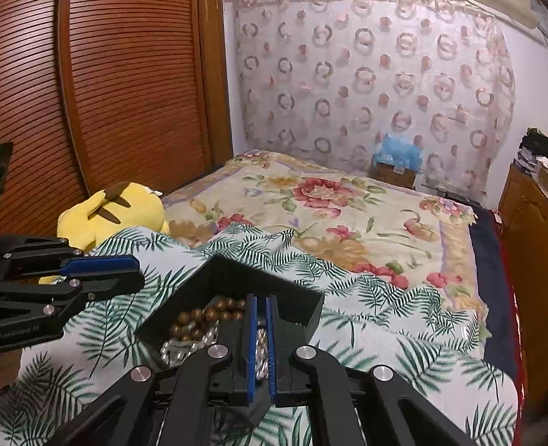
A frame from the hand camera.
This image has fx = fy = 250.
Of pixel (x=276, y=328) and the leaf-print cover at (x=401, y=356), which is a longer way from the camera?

the leaf-print cover at (x=401, y=356)

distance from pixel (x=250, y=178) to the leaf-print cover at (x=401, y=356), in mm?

1071mm

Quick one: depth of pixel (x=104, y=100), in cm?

68cm

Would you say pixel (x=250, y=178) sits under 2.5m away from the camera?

yes

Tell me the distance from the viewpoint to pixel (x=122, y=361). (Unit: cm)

20cm

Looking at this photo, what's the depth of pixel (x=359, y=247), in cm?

78cm

